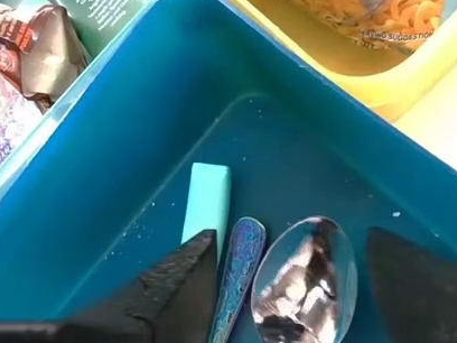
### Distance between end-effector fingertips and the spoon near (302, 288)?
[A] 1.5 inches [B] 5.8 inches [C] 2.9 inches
A

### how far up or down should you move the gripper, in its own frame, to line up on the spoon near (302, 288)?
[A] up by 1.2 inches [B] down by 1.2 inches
B

